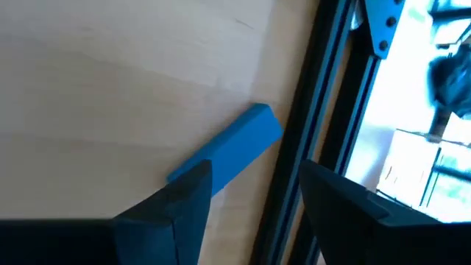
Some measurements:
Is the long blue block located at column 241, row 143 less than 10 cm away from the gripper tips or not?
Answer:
yes
